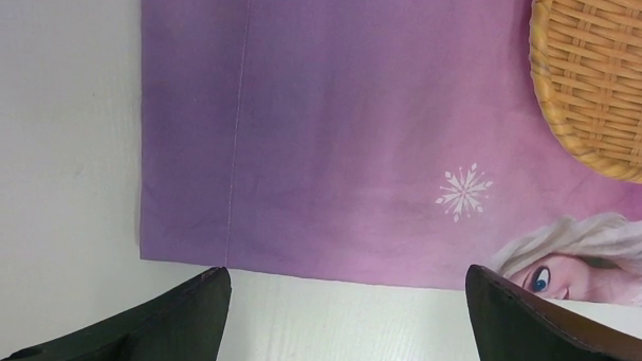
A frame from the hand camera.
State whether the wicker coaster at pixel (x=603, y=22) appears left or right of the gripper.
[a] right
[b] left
a

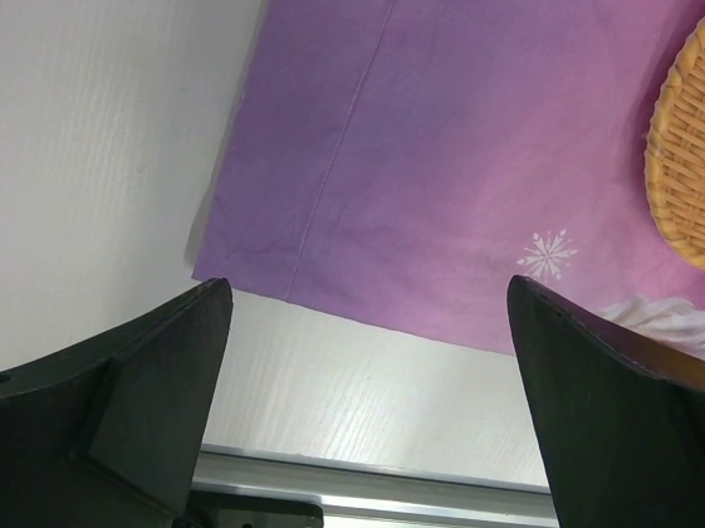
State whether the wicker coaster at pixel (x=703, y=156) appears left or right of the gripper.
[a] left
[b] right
b

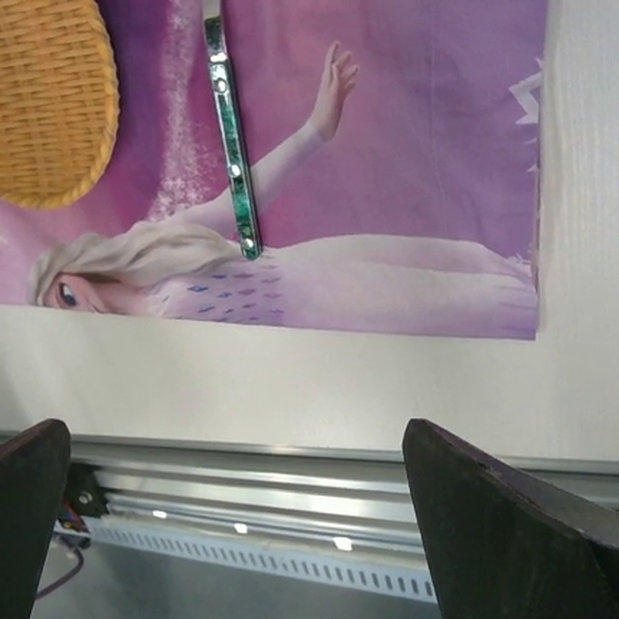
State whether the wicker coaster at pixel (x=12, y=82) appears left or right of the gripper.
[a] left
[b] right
a

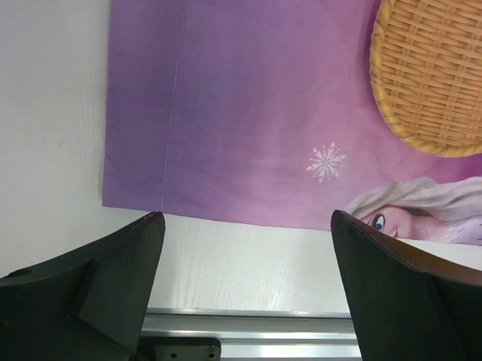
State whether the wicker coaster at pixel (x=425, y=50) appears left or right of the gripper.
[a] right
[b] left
a

